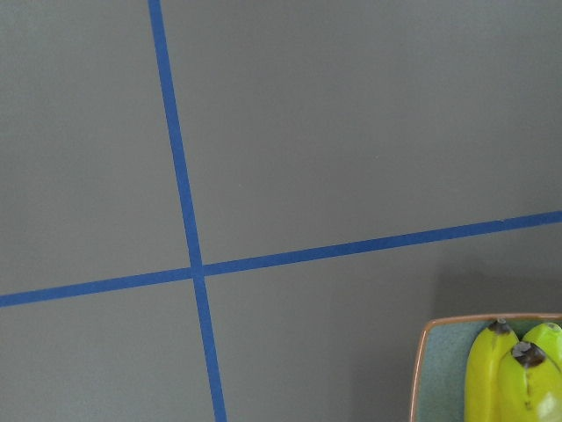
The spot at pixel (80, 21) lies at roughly 34.0 centimetres from the camera.
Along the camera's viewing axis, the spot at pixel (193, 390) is 36.3 centimetres out.
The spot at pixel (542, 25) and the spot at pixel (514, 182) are 13.6 centimetres apart.
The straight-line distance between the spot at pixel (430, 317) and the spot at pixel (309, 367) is 11.6 centimetres.
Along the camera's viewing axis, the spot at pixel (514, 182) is 35.6 centimetres out.
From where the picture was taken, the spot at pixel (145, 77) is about 34.4 centimetres away.
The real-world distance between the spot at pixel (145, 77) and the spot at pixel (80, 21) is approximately 7.1 centimetres.
